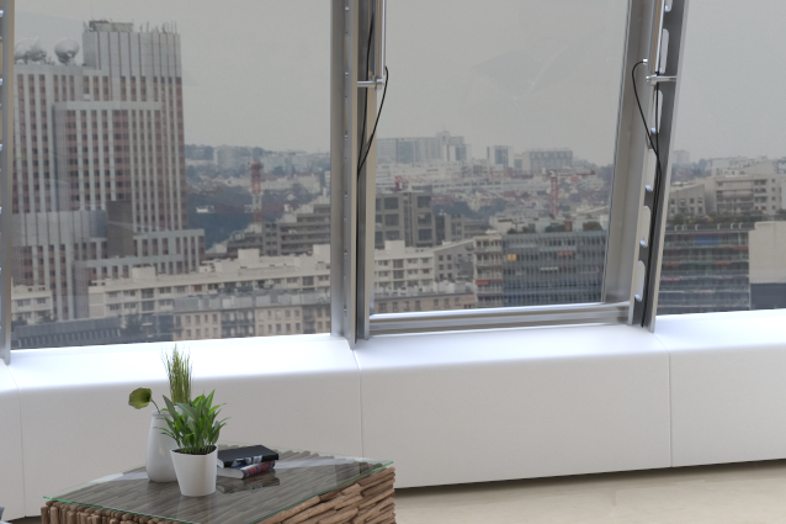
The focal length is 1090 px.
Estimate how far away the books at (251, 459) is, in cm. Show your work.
Endpoints: (217, 464), (279, 458)
Real size ≈ 23.4 cm
Apparent size = √((279 − 217)² + (464 − 458)²) = 62 px
Depth = focal length × real size / apparent size = 1090 × 23.4 / 62 = 411.4 cm
